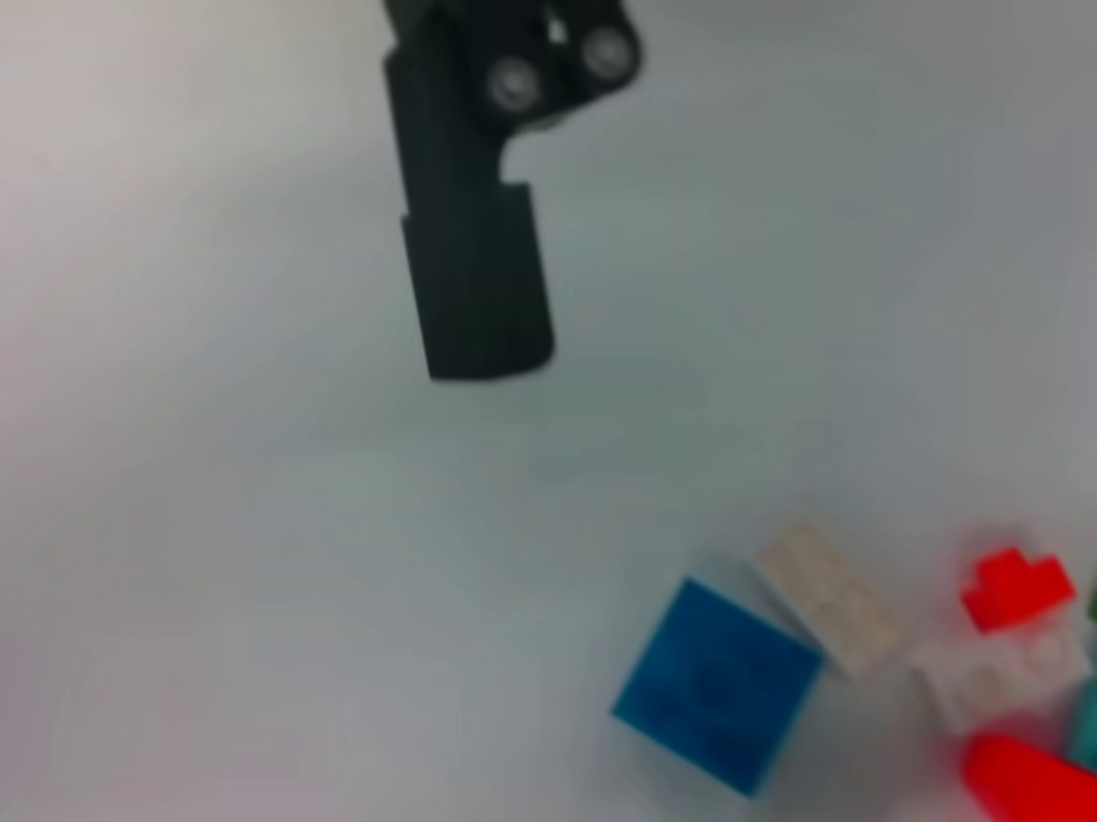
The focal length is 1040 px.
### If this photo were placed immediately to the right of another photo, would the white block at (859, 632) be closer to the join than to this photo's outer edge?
no

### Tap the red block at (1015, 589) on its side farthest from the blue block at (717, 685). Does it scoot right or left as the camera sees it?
left

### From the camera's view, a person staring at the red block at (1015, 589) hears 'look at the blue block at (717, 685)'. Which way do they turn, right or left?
left

